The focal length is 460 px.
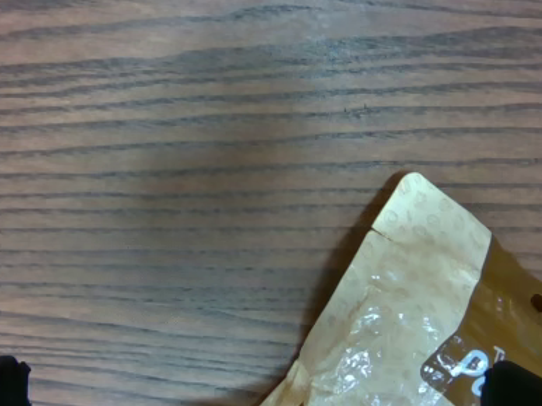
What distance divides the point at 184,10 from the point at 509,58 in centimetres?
12.0

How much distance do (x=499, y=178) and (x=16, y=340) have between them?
0.21 metres

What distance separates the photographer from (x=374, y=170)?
0.18 meters

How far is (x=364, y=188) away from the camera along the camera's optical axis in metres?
0.18

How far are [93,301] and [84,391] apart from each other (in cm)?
4.3

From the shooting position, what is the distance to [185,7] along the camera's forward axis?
0.533 ft

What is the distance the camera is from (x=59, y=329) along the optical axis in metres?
0.19

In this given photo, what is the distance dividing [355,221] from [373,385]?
62mm

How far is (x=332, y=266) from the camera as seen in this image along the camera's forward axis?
18.4cm

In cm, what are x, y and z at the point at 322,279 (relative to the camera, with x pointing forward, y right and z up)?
(18.5, 2.1, -3.1)

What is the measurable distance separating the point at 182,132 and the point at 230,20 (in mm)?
44

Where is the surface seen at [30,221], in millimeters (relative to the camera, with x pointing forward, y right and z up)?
(177, -95, -8)

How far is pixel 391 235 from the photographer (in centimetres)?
16.2

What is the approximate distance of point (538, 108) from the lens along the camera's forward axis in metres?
0.17

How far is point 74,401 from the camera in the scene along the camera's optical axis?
7.67 inches

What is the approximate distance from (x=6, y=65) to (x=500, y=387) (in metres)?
0.18

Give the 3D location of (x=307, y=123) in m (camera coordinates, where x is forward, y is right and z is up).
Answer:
(0.172, 0.014, 0.030)

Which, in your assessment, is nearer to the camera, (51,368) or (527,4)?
(527,4)

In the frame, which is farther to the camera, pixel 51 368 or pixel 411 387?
pixel 51 368

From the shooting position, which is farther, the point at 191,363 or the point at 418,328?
the point at 191,363

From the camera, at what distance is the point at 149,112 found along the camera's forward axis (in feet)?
0.56
